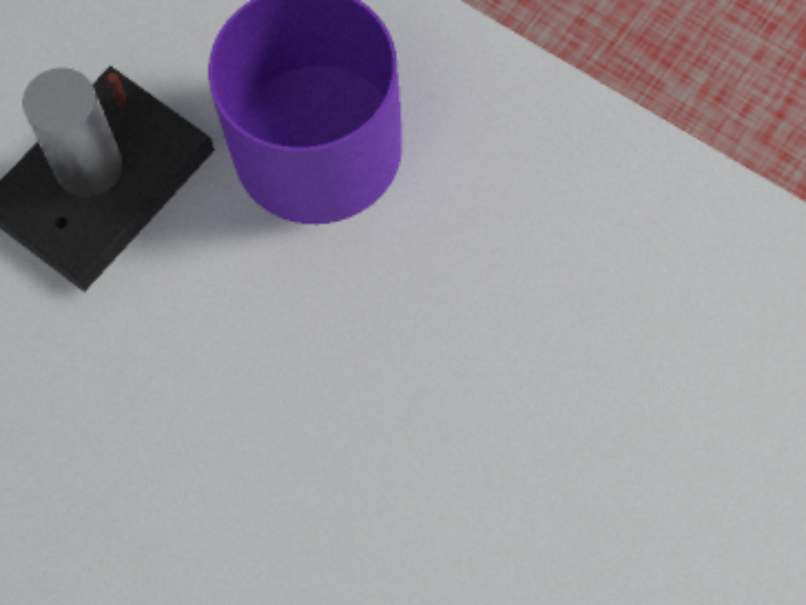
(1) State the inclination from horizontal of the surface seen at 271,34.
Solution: 90°
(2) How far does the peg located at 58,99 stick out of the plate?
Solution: 59 millimetres
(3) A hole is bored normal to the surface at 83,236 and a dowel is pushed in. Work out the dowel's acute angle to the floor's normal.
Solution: 0°
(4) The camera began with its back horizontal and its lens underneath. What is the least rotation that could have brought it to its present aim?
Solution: 22°
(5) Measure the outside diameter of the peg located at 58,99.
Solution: 29 millimetres
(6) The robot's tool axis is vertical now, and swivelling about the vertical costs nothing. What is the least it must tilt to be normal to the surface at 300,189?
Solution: 89°
